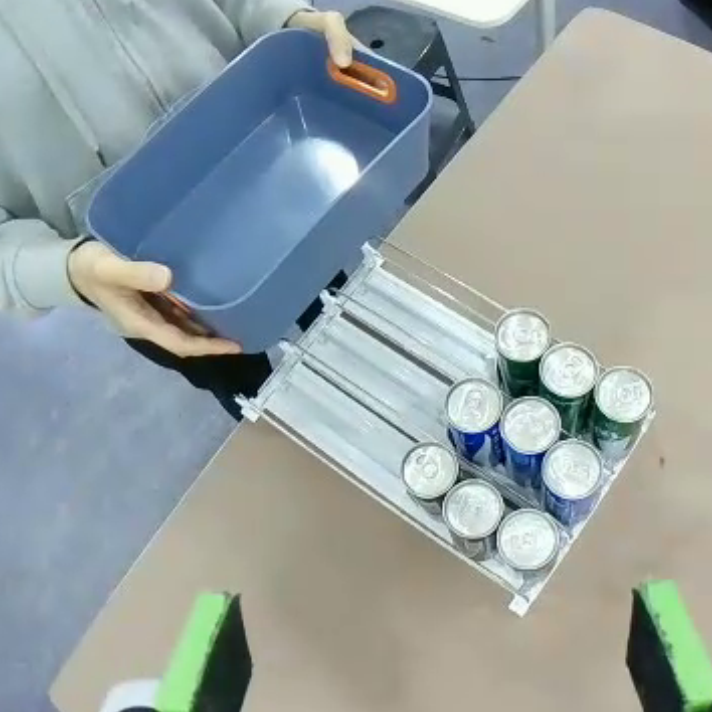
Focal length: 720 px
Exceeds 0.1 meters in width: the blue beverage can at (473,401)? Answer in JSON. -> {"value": false}
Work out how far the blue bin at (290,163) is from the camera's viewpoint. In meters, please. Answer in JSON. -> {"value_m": 0.674}
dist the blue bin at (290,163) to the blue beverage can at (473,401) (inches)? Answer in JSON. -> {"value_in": 11.5}
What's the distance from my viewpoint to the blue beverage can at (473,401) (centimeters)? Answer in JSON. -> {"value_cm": 62.5}
